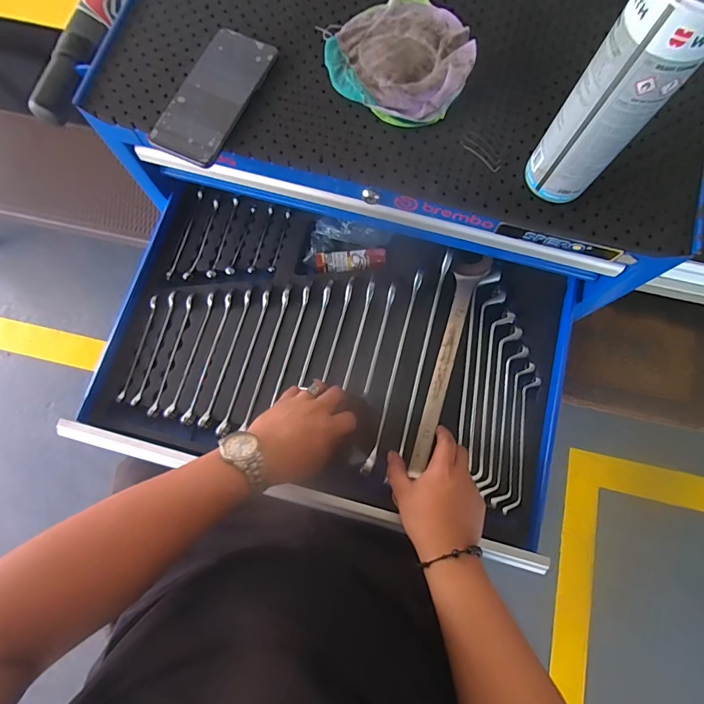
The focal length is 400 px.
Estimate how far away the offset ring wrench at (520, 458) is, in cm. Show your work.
Opposite edges: (531, 382), (509, 510)
Real size across the view ≈ 16.9 cm
Size in the image = √((531 − 509)² + (510 − 382)²) = 130 px
Depth = focal length × real size / size in the image = 400 × 16.9 / 130 = 52.0 cm
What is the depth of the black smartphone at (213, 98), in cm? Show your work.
Opposite edges: (249, 37), (176, 156)
Real size across the view ≈ 15.1 cm
Size in the image = √((249 − 176)² + (156 − 37)²) = 140 px
Depth = focal length × real size / size in the image = 400 × 15.1 / 140 = 43.1 cm
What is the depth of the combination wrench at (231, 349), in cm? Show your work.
Opposite edges: (251, 291), (202, 426)
Real size across the view ≈ 19.3 cm
Size in the image = √((251 − 202)² + (426 − 291)²) = 144 px
Depth = focal length × real size / size in the image = 400 × 19.3 / 144 = 53.6 cm
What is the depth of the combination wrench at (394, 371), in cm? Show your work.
Opposite edges: (422, 271), (365, 471)
Real size across the view ≈ 27.2 cm
Size in the image = √((422 − 365)² + (471 − 271)²) = 208 px
Depth = focal length × real size / size in the image = 400 × 27.2 / 208 = 52.3 cm
